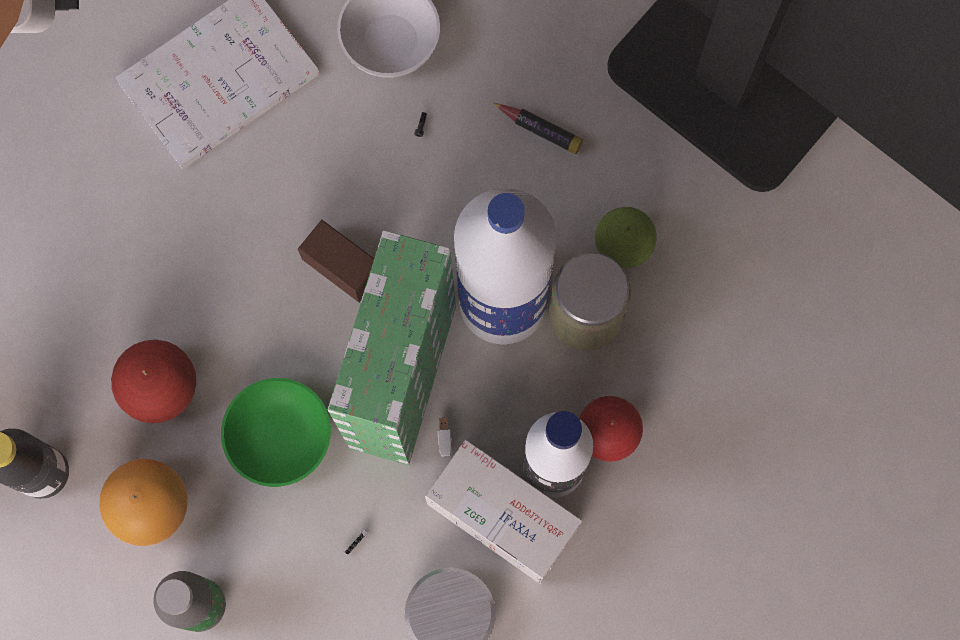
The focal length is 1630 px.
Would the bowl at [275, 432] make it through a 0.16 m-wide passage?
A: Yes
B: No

A

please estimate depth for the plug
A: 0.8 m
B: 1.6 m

B

